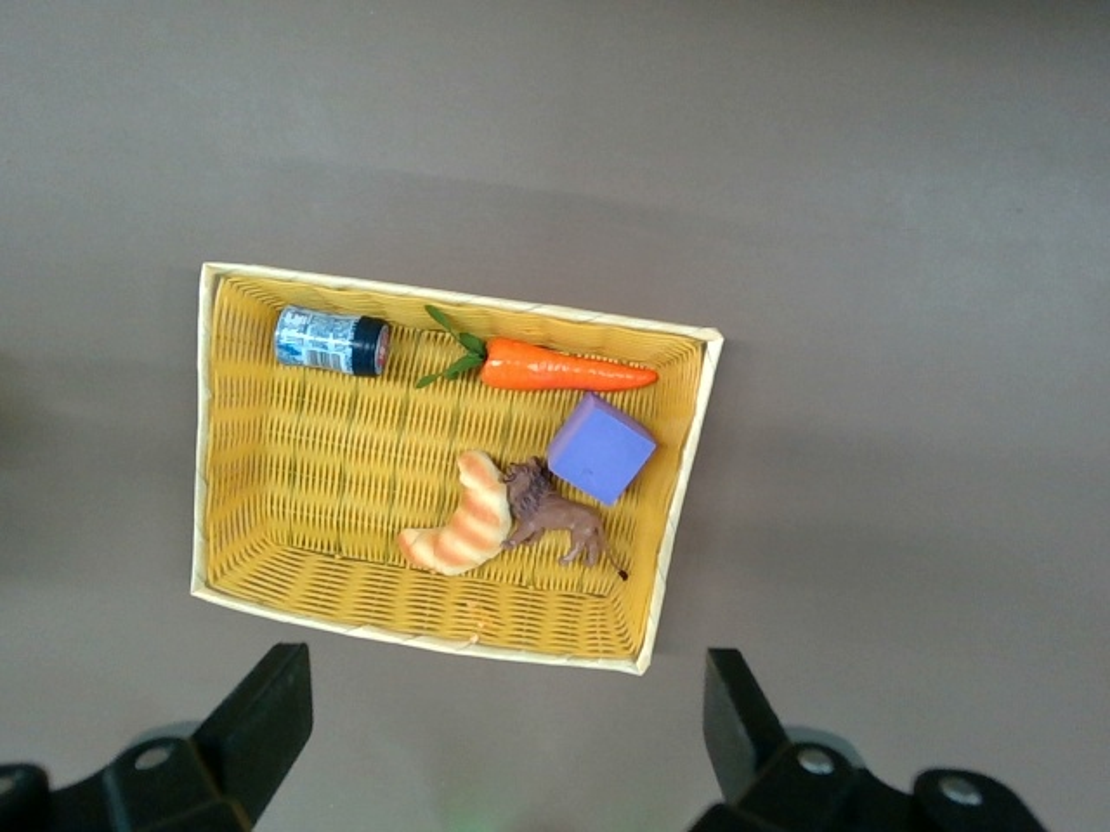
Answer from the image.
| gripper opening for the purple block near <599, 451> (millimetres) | 69 |
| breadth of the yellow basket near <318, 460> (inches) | 15 |
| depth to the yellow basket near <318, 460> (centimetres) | 59 |
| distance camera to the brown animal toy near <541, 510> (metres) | 0.57 |
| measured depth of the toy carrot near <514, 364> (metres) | 0.53 |
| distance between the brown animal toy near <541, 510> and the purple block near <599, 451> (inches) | 3 |
